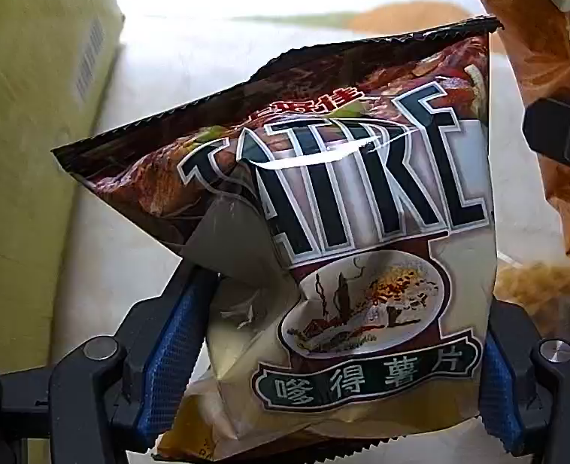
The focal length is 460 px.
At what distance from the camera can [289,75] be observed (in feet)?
0.32

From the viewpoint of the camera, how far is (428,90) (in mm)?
90

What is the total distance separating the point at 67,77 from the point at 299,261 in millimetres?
151

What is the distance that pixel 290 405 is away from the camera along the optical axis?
87mm

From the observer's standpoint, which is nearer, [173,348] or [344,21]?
[173,348]

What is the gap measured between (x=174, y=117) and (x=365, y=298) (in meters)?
0.06

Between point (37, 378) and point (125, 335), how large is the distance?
0.02 m

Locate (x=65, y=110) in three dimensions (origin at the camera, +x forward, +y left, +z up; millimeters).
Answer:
(179, 96, 48)

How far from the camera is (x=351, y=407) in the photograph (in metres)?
0.09

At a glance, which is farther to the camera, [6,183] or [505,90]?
[505,90]

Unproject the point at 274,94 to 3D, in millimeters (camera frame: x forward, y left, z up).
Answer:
(99, 2, 30)

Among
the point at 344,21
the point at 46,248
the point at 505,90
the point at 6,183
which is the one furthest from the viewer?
the point at 344,21

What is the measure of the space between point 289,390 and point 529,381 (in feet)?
0.15

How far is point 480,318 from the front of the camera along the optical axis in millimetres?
81

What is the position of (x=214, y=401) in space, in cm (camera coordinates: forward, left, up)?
(10.6, 1.7, -4.1)

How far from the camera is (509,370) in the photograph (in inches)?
2.95

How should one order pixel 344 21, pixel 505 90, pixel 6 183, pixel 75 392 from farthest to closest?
pixel 344 21
pixel 505 90
pixel 6 183
pixel 75 392

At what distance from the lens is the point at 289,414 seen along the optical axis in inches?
3.48

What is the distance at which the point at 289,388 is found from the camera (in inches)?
3.38

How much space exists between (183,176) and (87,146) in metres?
0.03

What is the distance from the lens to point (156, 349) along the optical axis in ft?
0.28

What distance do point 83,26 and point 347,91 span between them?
14.4 centimetres

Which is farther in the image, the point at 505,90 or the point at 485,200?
the point at 505,90
